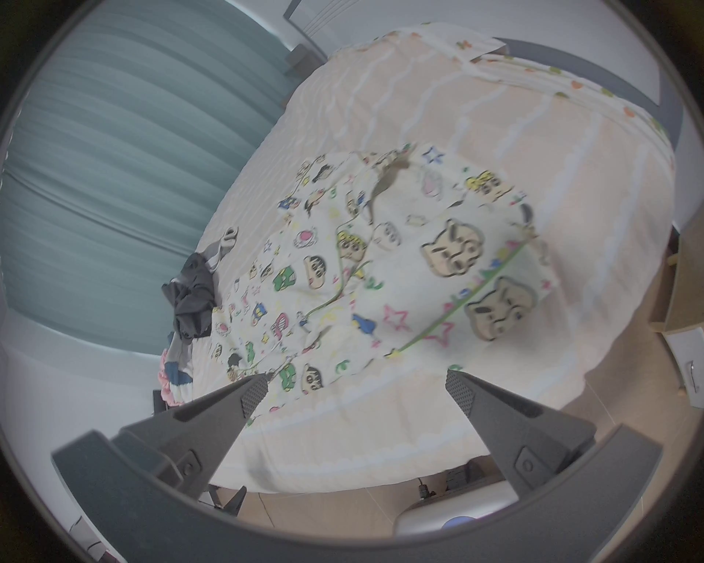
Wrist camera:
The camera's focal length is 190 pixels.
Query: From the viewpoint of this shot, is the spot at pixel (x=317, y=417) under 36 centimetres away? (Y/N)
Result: Y
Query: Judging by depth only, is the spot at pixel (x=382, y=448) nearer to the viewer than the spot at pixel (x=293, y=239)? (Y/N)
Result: Y
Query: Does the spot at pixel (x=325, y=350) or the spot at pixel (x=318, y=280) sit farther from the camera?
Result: The spot at pixel (x=318, y=280)
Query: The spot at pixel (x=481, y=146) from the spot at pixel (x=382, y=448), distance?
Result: 34.8 centimetres
